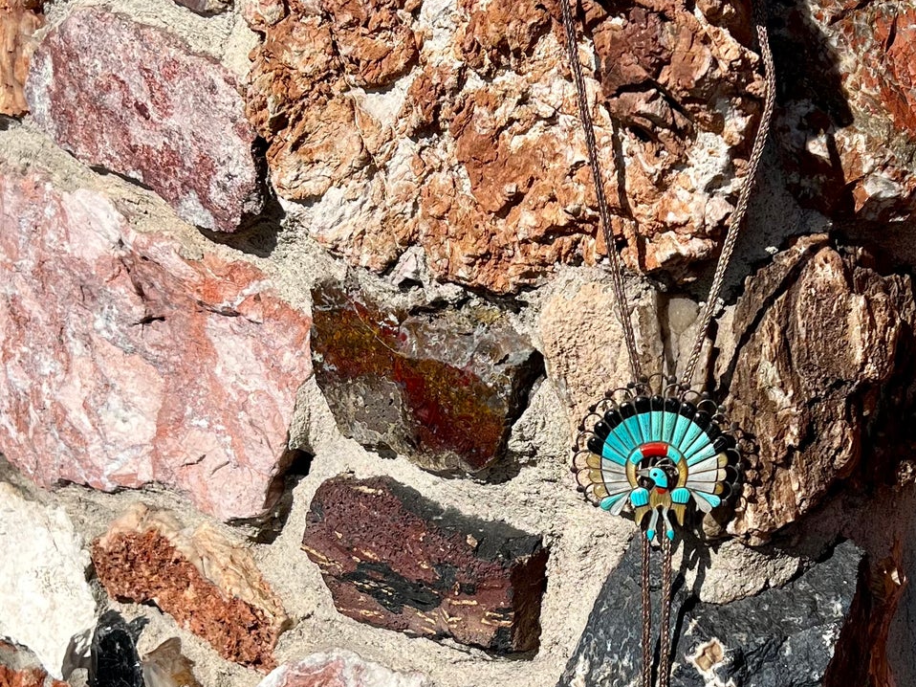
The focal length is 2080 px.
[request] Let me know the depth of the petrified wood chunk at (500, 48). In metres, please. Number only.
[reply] 0.804
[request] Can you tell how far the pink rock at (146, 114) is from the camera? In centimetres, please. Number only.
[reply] 94.5
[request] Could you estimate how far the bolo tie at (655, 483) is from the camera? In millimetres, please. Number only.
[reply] 799
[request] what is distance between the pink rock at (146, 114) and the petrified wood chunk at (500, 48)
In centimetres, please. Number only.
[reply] 22.4
